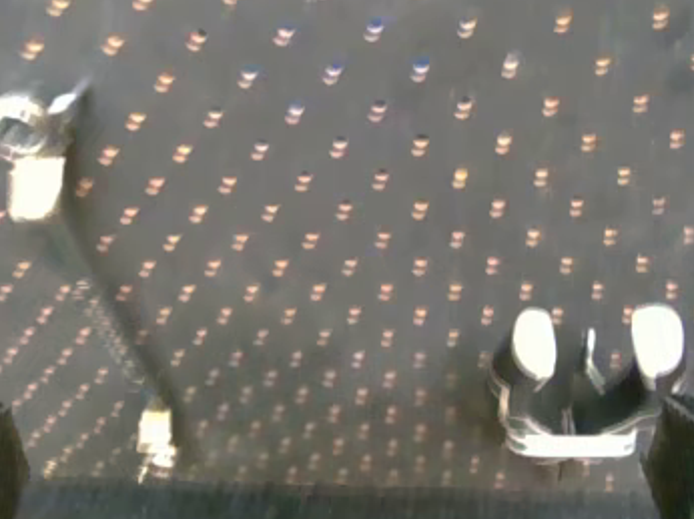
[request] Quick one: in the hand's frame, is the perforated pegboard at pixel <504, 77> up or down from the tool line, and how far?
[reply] Move 23 millimeters up.
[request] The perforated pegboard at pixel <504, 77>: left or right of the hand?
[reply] Right for the perforated pegboard at pixel <504, 77>.
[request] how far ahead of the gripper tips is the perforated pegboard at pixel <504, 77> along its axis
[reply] About 118 millimeters, forward only.
